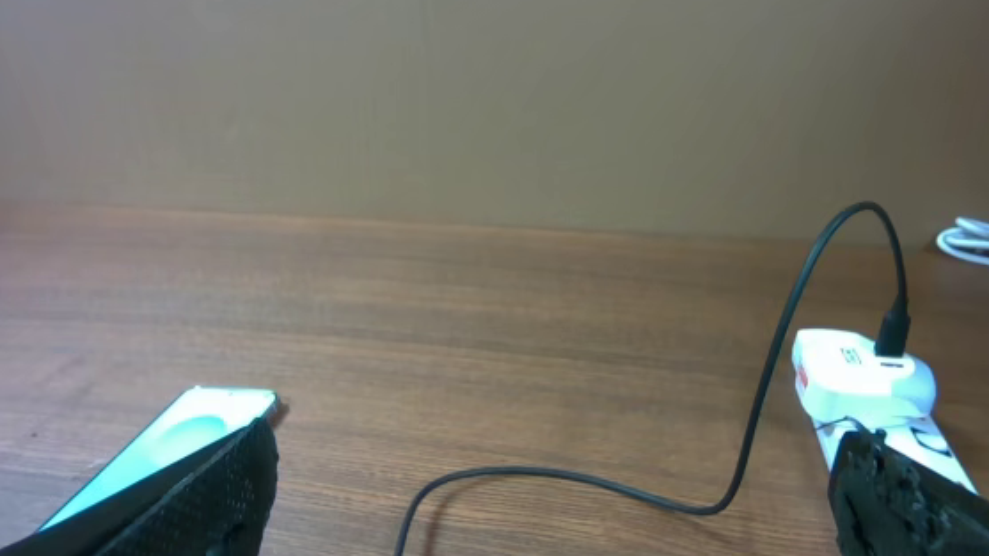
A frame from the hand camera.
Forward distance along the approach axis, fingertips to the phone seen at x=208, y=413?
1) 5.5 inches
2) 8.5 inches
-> 2
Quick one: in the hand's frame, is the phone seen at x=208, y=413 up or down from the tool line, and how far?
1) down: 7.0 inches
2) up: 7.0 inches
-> 1
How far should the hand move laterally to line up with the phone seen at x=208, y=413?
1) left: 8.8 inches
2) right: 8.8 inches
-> 1
